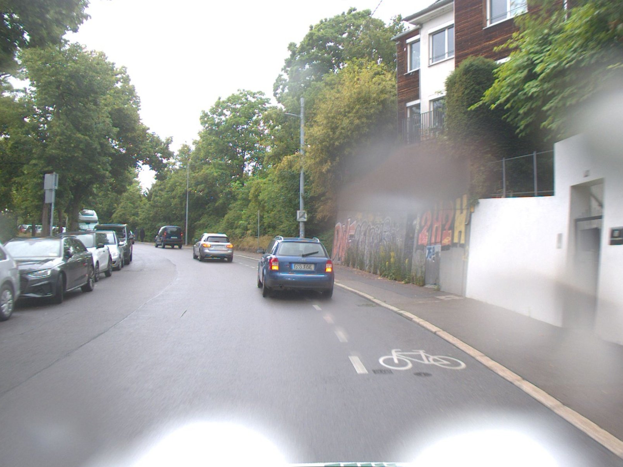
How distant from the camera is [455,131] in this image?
16.1 metres

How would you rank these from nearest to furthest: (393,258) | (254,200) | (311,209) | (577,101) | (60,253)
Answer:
(577,101) → (60,253) → (393,258) → (311,209) → (254,200)

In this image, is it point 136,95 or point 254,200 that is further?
point 254,200

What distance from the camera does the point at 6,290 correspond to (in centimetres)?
1119

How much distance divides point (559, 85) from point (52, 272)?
10828mm

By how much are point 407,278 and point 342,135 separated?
11.5 m

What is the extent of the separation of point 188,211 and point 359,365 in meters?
59.0

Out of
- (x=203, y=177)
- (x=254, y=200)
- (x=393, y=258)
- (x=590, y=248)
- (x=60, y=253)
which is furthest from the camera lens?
(x=203, y=177)

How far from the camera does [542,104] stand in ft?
39.5

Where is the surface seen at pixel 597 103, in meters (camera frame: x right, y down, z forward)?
(4.82, -2.09, 10.35)

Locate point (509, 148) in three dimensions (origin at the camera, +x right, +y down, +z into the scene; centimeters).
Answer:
(493, -203, 1546)

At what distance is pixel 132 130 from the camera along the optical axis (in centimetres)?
3386

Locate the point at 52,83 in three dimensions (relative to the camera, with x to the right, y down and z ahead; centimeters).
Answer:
(-1033, -572, 2560)

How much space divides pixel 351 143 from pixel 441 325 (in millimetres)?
20628

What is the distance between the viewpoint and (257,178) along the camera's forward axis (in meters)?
54.8

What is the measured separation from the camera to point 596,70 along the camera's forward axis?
10557mm

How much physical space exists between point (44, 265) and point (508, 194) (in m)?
10.5

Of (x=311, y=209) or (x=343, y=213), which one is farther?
(x=311, y=209)

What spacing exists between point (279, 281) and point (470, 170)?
5273 millimetres

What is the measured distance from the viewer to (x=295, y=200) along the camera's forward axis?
123 feet

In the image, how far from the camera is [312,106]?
1494 inches

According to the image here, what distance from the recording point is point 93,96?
26.8m

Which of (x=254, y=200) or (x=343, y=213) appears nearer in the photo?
(x=343, y=213)
